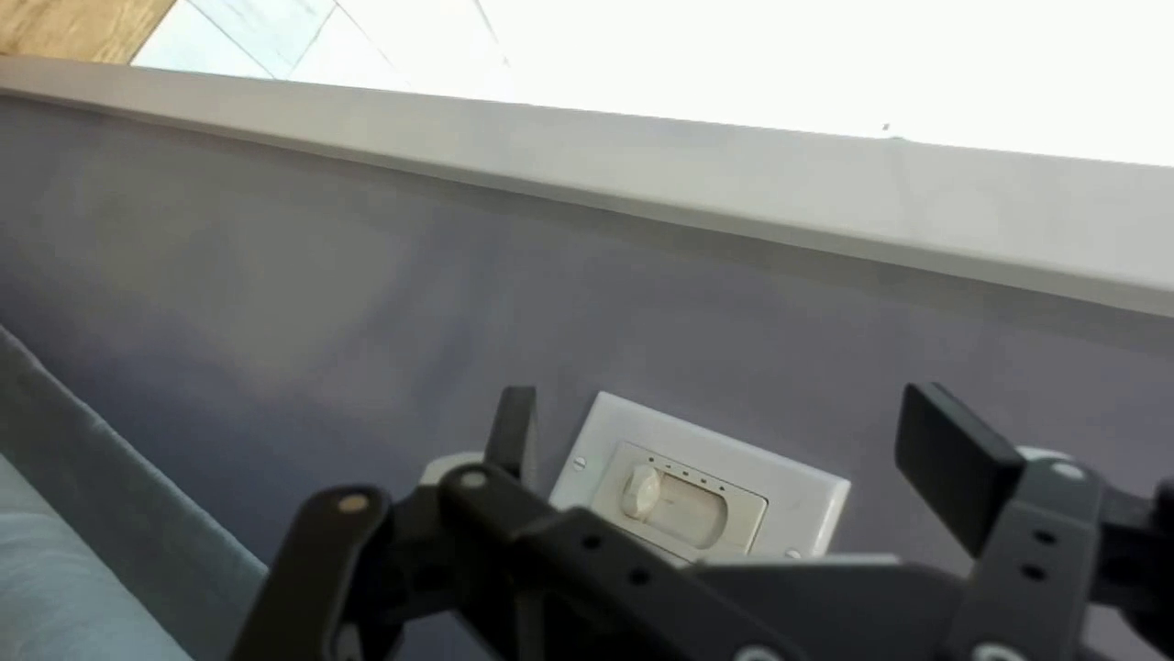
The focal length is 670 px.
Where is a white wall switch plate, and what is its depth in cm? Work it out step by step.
Position in the image: (715, 498)
Endpoints: (572, 450), (828, 543)
Apparent size = sqrt((828 - 572)^2 + (543 - 450)^2) = 272 px
True size ≈ 11.4 cm
Depth = focal length * true size / apparent size = 670 * 11.4 / 272 = 28.1 cm
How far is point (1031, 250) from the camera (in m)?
0.245
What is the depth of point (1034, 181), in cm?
25.9
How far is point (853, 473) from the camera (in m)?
0.252
